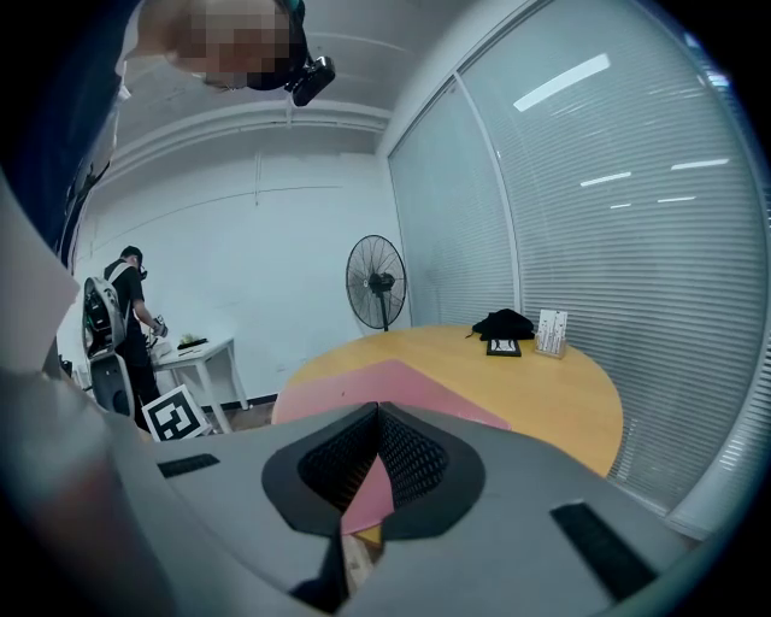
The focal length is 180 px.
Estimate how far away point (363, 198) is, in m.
1.645
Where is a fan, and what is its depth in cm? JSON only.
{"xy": [376, 280], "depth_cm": 141.4}
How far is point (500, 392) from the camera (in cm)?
34.2
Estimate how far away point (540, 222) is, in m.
0.581
